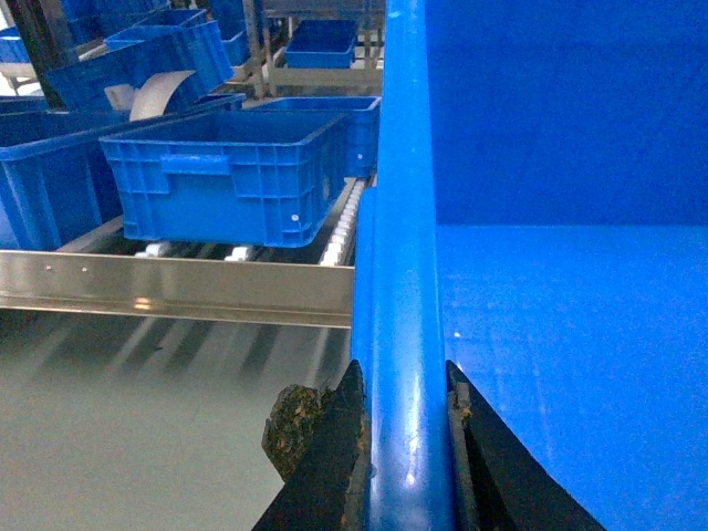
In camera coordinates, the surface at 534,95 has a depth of 23.2 cm.
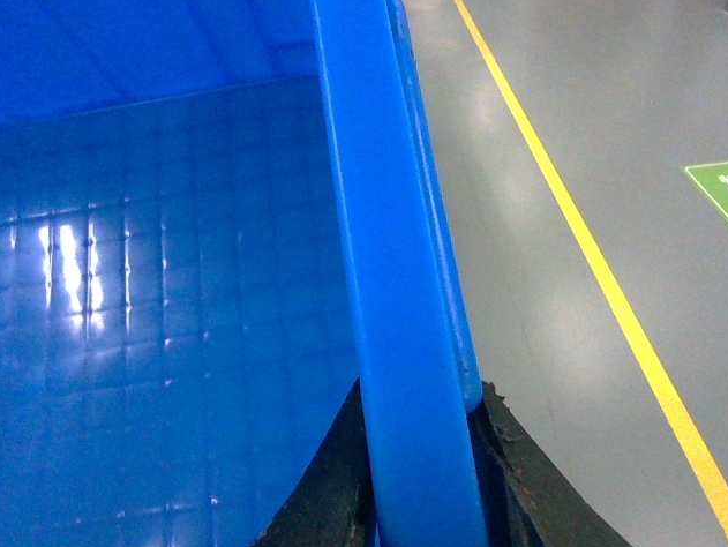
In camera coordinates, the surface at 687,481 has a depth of 108.3 cm.
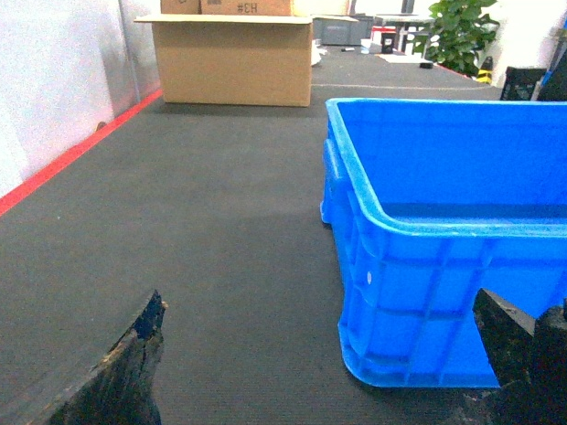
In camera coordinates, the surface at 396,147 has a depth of 52.5 cm.
